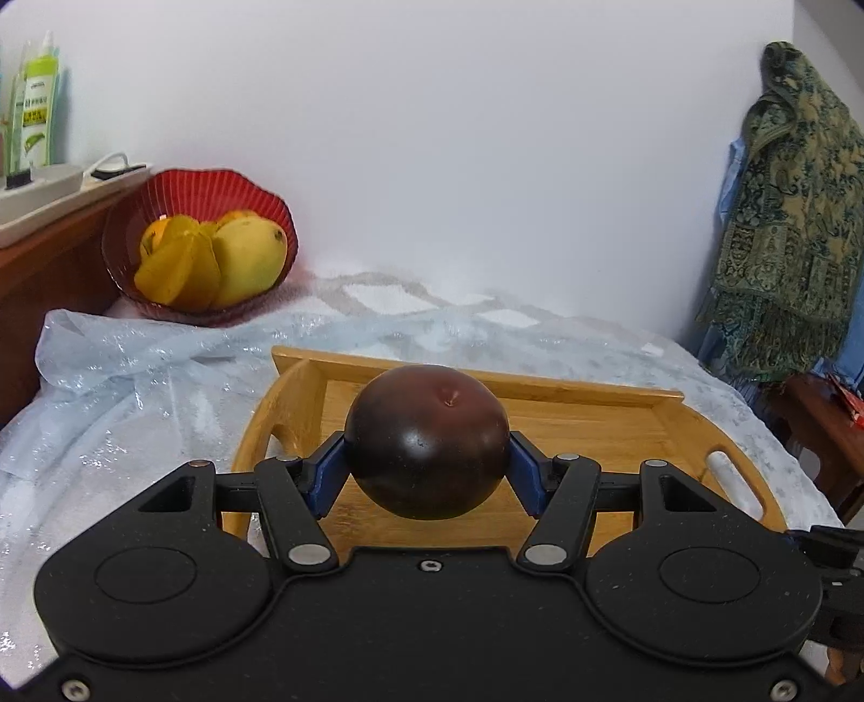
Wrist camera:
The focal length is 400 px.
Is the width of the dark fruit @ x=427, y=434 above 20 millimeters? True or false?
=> true
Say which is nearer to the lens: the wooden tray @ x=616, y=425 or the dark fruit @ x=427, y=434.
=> the dark fruit
